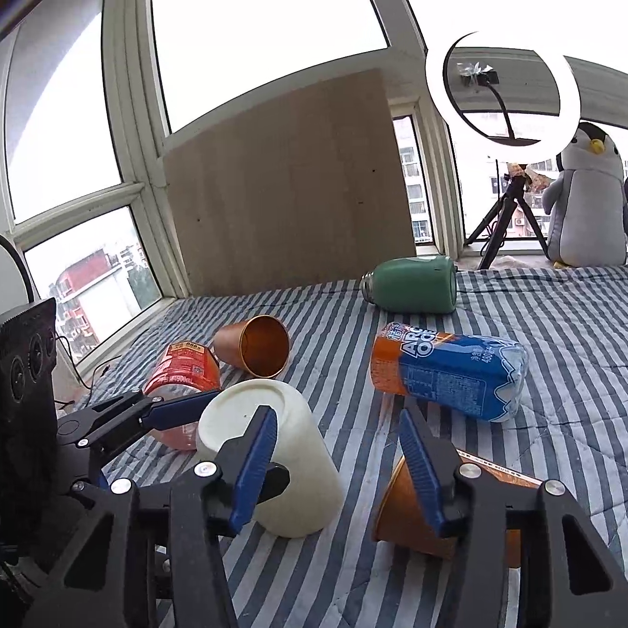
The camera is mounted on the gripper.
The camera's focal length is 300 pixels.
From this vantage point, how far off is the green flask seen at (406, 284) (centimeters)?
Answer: 36.8
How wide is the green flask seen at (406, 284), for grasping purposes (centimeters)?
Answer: 7.3
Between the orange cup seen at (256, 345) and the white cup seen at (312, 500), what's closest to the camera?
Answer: white cup
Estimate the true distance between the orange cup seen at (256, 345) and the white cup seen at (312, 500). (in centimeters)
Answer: 23.7
